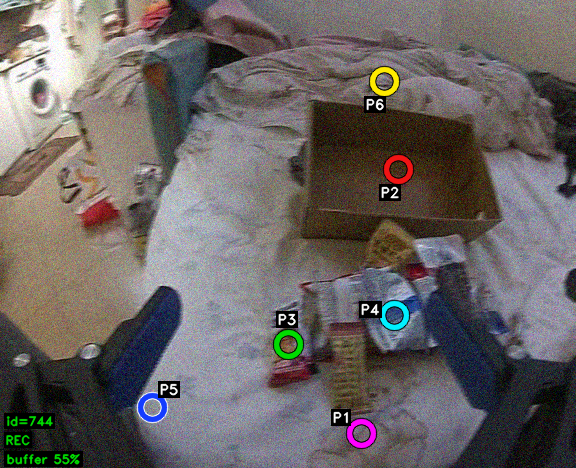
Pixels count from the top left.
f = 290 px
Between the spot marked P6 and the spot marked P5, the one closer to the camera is the spot marked P5.
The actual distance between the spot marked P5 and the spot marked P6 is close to 84.8 centimetres.
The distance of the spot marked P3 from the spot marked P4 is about 10.7 centimetres.
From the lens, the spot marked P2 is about 46.8 centimetres away.
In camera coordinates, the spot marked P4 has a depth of 26.0 centimetres.
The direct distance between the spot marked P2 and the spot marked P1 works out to 41.3 centimetres.
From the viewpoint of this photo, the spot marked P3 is 26.9 centimetres away.
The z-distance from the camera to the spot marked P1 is 22.0 centimetres.
